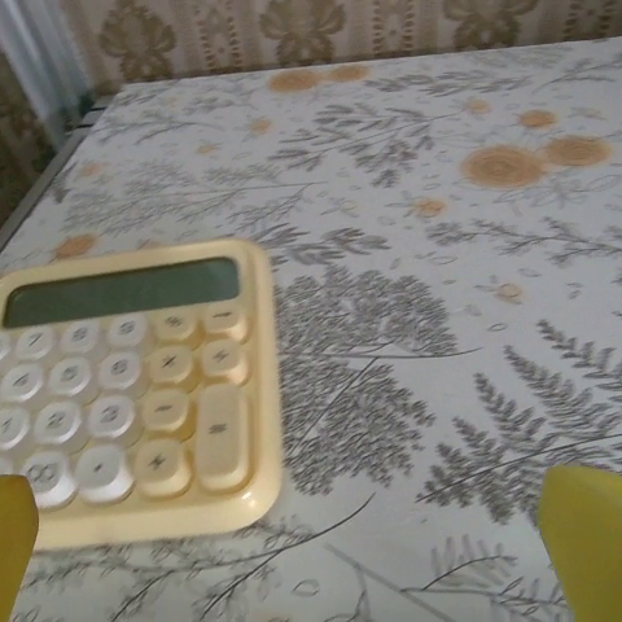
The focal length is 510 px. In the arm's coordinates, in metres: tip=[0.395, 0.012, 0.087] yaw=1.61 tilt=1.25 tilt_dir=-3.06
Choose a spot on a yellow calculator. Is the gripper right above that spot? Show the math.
Yellow calculator: at (118, 379)
Going straight down, the gripper lands at: (319, 606)
Offset right in the picture: about -0.064 m
Offset up in the picture: about 0.067 m
Picture right, in the arm's axes = (cos(yaw), sin(yaw)) = (cos(1.61), sin(1.61)) = (-0.039, 0.999)
Picture up, in the arm's axes = (-sin(yaw), cos(yaw)) = (-0.999, -0.039)
Move = offset right * picture right + offset up * picture up = -0.064 * (-0.039, 0.999) + 0.067 * (-0.999, -0.039) = (-0.064, -0.067) m
Goal = tip + move = (0.395, 0.012) + (-0.064, -0.067) = (0.331, -0.055) m
Distance to move = sqrt((-0.064)^2 + (-0.067)^2) = 0.093 m
Lined up (within 0.02 m)? 0.093 >= 0.02, so no
